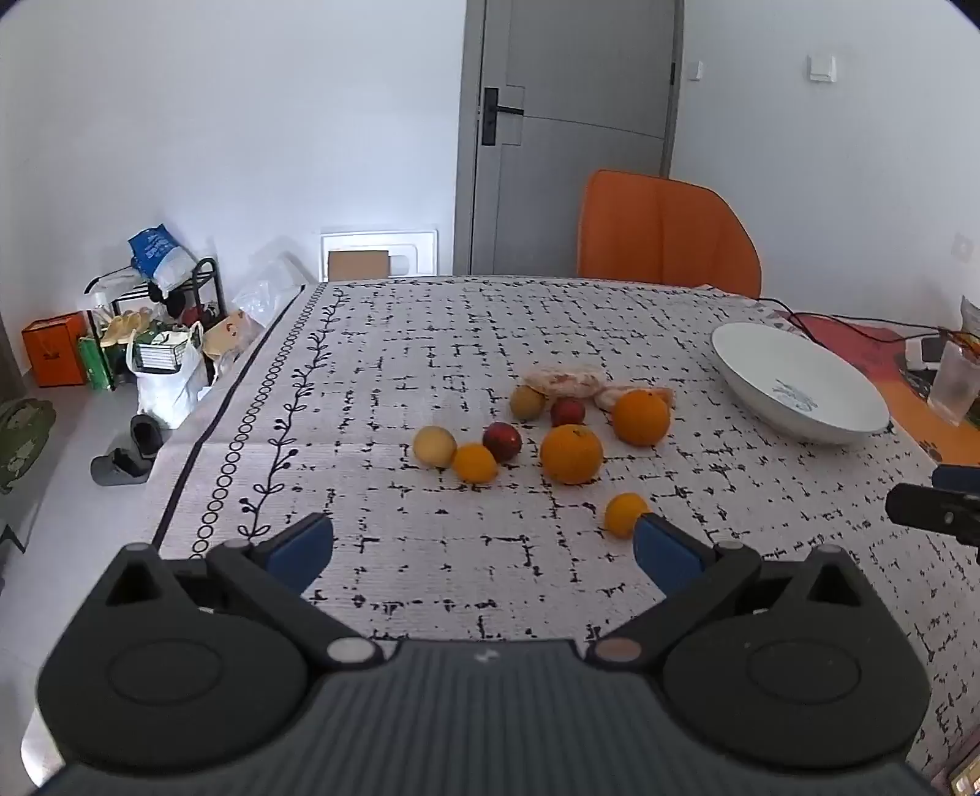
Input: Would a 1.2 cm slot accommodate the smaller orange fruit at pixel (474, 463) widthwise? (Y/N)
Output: N
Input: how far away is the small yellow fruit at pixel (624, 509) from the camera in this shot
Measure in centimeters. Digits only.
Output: 22.9
